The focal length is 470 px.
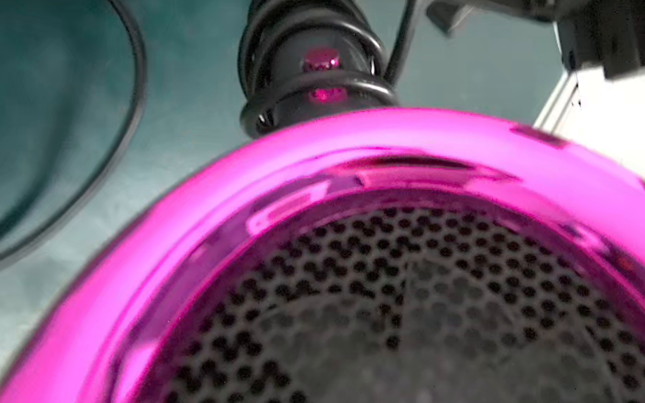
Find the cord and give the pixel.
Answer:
[323,17]

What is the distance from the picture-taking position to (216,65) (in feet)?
0.811

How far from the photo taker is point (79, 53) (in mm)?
207

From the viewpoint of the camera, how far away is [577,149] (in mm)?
69

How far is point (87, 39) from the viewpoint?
0.208 meters

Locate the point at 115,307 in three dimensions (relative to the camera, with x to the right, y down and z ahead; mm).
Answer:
(-24, 12, 65)

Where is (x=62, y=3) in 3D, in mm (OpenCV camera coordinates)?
(-98, -73, 200)

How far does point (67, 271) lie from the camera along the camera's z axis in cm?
21.5

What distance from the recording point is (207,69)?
0.244 m

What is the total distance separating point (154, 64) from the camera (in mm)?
227

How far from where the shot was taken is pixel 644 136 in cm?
63.7
